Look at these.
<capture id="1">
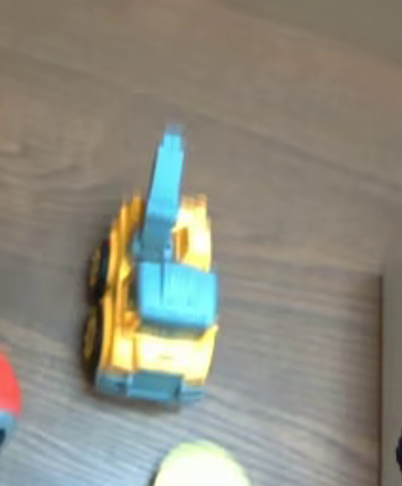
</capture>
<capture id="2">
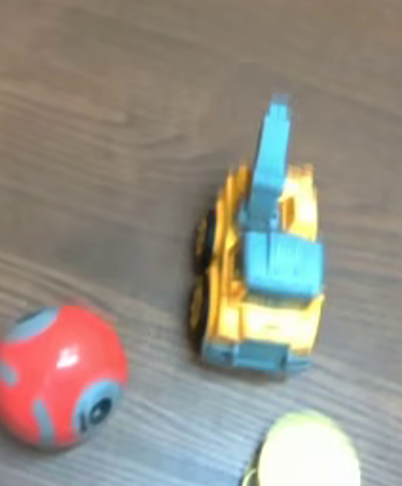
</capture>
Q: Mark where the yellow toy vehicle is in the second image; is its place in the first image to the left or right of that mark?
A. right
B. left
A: B
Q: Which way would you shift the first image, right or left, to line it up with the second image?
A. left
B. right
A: B
